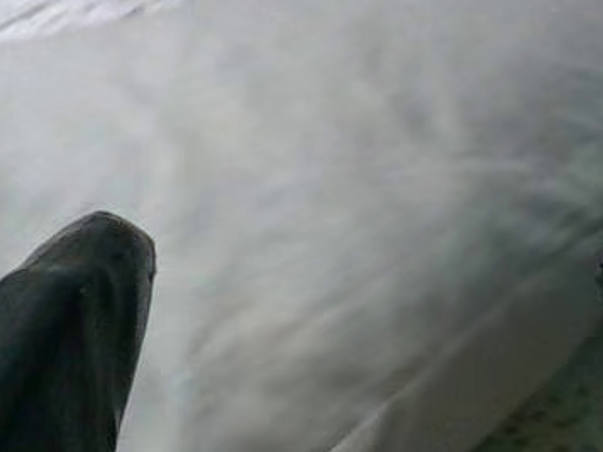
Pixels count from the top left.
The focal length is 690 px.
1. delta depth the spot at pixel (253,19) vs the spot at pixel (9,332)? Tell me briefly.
Close to 28.6 cm.
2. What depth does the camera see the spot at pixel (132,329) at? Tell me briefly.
9.4 cm.
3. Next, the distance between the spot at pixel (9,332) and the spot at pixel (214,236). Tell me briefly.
Somewhere around 16.2 cm.
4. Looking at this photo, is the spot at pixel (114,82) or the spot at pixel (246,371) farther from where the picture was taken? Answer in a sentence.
The spot at pixel (114,82) is further away.
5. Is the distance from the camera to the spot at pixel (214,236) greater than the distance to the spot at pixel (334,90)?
No
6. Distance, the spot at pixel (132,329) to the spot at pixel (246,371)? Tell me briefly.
About 10.4 cm.
